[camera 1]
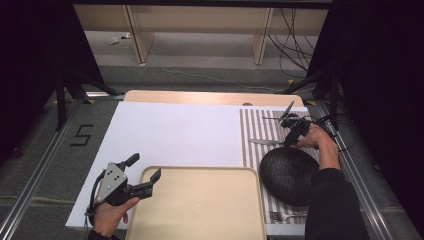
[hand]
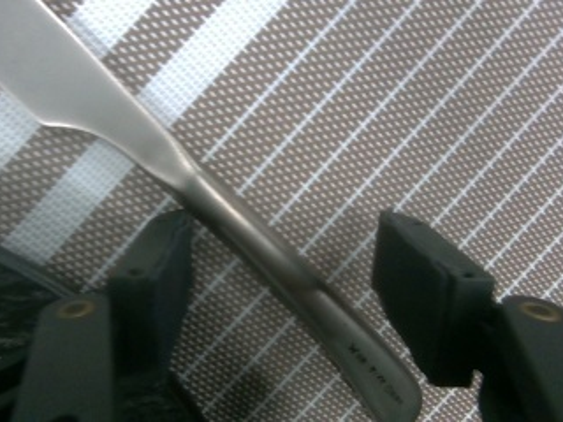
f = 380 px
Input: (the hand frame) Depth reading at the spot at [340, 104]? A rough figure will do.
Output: 11 centimetres
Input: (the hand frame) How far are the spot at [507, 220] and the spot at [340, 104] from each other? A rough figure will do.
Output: 7 centimetres
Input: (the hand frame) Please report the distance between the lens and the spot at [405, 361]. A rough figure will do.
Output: 13 centimetres
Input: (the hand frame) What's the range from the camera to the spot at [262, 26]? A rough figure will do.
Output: 10 centimetres
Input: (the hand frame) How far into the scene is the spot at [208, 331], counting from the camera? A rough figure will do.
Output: 11 centimetres
